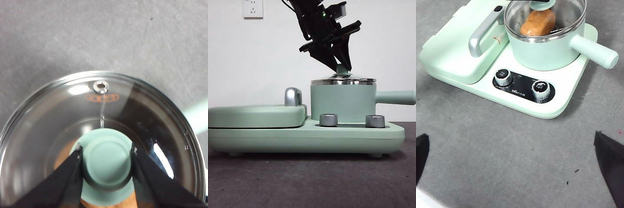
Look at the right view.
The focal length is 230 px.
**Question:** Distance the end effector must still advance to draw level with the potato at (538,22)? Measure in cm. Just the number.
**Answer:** 33.7

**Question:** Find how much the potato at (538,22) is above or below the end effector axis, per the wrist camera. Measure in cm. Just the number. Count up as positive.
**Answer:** 2.8

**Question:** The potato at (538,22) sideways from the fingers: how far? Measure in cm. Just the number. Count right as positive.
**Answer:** 5.0

